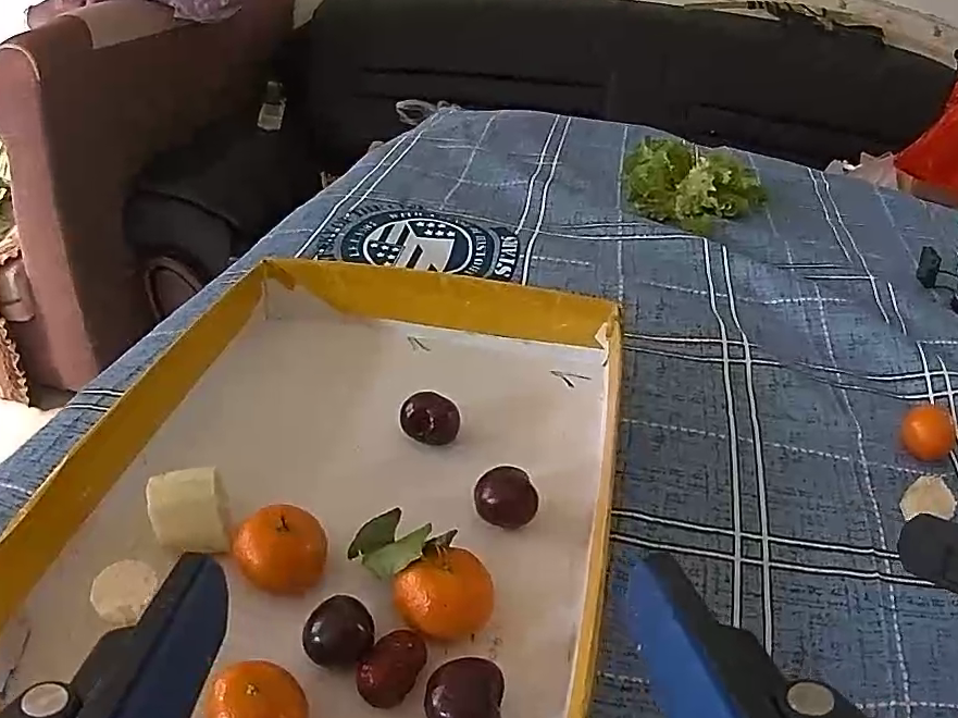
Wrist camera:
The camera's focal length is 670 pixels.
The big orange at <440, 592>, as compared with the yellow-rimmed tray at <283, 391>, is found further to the right in the image.
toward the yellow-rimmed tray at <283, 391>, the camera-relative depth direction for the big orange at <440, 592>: farther
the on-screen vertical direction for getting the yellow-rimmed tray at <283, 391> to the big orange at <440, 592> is down
